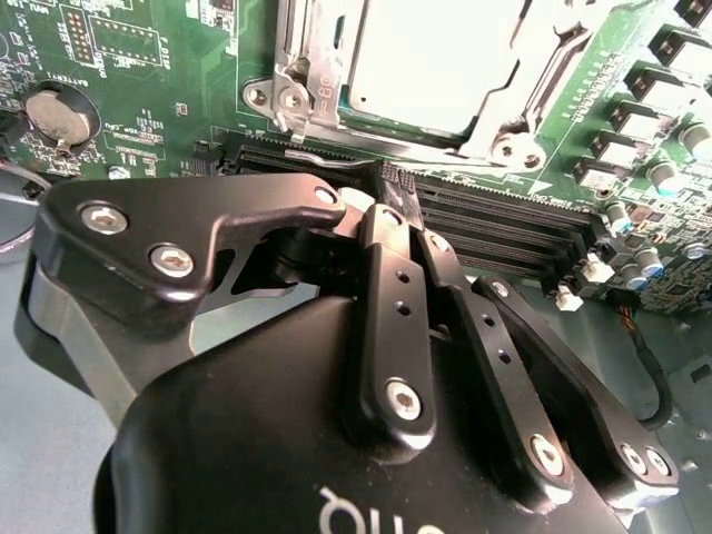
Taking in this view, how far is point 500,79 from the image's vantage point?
125 mm

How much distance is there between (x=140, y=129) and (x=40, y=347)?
0.10 meters

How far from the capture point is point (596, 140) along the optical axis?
14.4cm

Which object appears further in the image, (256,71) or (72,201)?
(256,71)

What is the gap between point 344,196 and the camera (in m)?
0.13

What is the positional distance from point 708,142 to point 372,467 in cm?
14.3

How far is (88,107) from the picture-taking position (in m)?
0.15

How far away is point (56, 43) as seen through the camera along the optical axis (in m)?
0.14

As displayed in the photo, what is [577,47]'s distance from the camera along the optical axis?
12.0 cm

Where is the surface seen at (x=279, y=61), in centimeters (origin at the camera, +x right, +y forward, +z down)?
(-2.2, 12.8, -5.9)

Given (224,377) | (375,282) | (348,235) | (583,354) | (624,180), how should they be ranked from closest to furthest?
(224,377), (375,282), (348,235), (624,180), (583,354)

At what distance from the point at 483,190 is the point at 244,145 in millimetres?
88

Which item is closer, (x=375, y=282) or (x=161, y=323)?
(x=161, y=323)

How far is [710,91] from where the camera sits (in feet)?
0.43

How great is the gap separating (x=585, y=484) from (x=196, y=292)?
7.9 cm

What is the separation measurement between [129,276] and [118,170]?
12.3 cm

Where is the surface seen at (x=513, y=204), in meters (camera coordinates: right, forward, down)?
(0.060, 0.165, -0.023)

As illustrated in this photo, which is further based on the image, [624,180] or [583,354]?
[583,354]

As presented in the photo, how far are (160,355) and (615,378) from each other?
183 millimetres

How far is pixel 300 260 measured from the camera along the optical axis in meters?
0.12

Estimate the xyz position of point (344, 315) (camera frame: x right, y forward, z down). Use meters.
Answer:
(-0.002, 0.092, 0.010)

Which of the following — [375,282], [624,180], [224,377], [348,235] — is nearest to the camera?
[224,377]

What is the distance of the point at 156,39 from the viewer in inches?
5.20
